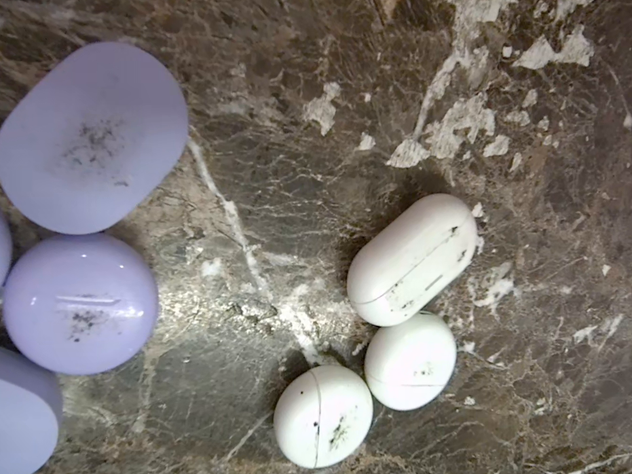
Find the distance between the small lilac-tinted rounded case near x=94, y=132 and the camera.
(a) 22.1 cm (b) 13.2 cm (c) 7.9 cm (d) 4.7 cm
(b) 13.2 cm
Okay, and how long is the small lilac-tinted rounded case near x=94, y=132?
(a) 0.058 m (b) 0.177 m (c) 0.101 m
(a) 0.058 m
